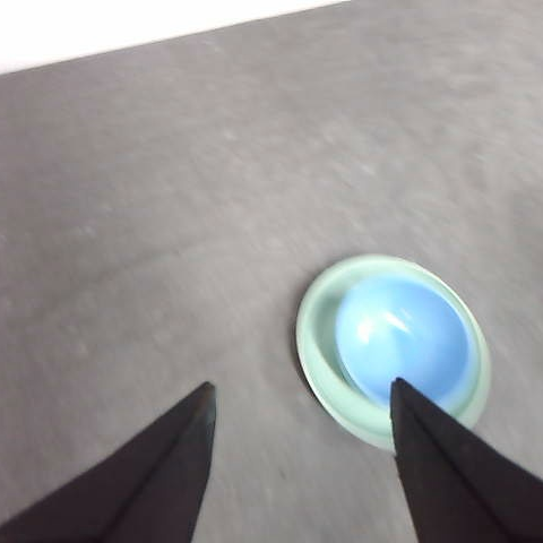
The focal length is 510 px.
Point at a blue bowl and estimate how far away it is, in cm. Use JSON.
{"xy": [401, 341], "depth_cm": 53.9}
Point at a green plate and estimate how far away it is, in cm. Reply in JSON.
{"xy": [325, 362], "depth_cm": 50.6}
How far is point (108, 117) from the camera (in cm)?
58.2
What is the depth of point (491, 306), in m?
0.60
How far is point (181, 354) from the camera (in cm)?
48.0
